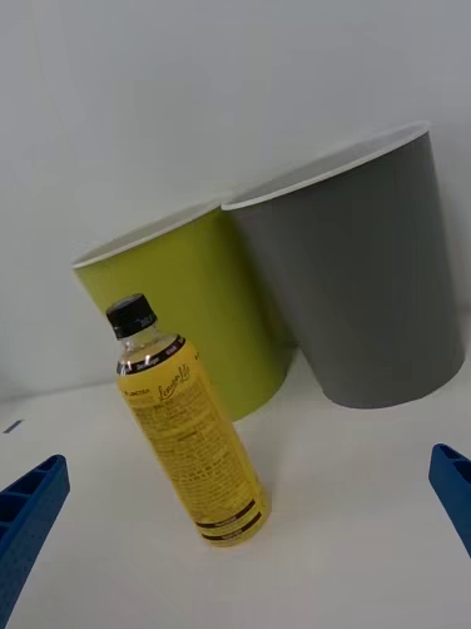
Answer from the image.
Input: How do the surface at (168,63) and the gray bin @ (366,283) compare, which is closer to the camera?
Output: Should be the gray bin @ (366,283).
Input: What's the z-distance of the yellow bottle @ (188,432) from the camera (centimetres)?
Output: The camera is 34.9cm from the yellow bottle @ (188,432).
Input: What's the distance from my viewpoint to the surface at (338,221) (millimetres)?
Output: I'd say 392mm.
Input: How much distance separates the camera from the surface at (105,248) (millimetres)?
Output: The depth is 626mm.
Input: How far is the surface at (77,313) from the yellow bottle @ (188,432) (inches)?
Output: roughly 19.9in
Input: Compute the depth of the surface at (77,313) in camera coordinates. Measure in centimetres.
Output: The surface at (77,313) sits about 79.7cm away.
